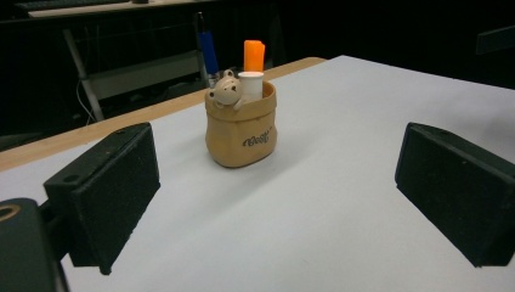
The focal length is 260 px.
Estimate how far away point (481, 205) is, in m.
0.07
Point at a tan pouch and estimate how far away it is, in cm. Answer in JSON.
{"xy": [242, 130], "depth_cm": 27.5}
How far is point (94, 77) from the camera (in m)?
1.52
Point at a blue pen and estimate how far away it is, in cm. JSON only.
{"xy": [204, 34], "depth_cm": 23.2}
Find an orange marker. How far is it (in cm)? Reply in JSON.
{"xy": [253, 45], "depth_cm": 27.4}
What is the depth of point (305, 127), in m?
0.38
